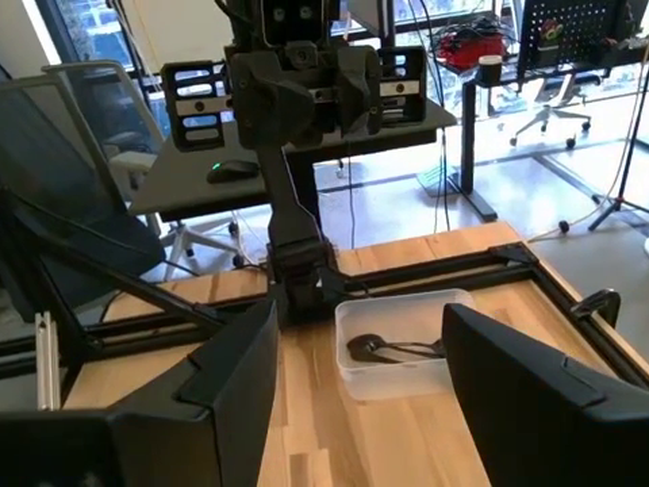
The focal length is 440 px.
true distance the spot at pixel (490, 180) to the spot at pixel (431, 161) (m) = 0.51
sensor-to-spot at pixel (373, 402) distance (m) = 0.55
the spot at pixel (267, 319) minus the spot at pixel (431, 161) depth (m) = -3.13
